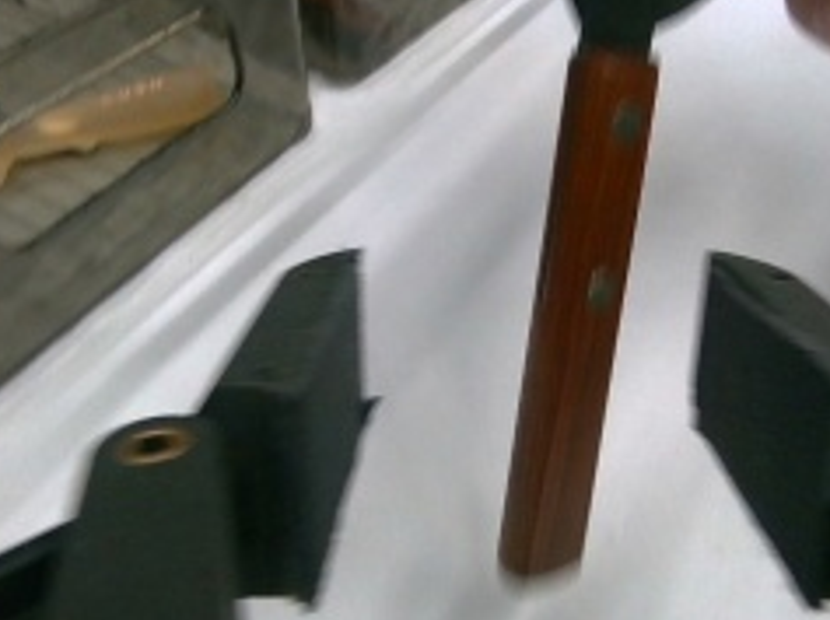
Prompt: From where this photo was taken, how far away is the brown riveted handle at pixel column 611, row 78?
Options: 6 centimeters | 11 centimeters
Response: 11 centimeters

